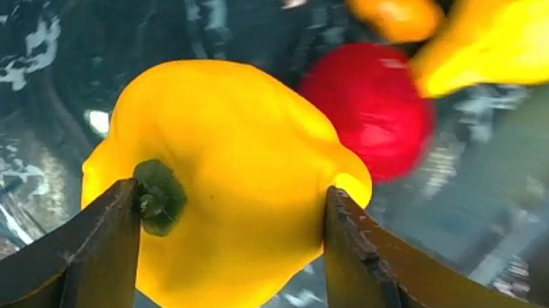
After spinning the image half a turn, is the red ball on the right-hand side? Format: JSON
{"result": "no"}
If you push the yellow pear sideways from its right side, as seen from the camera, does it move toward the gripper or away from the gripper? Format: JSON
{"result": "toward the gripper"}
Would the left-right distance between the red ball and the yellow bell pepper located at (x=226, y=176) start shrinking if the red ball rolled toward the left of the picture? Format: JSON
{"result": "yes"}
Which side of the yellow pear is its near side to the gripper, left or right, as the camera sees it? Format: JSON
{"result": "left"}
